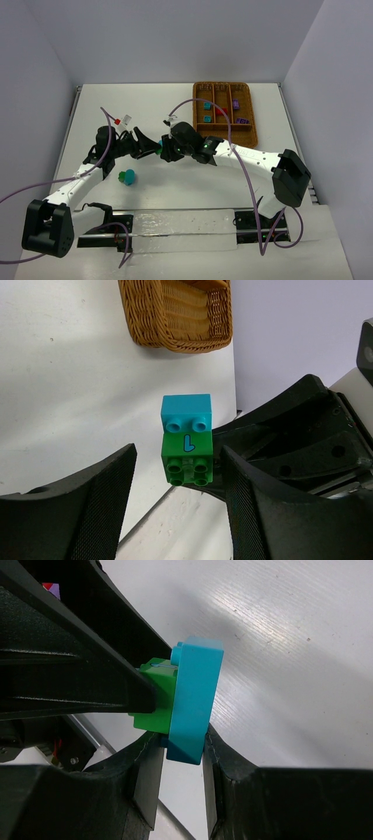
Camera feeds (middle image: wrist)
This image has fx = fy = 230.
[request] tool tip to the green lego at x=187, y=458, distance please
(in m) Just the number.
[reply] 0.013
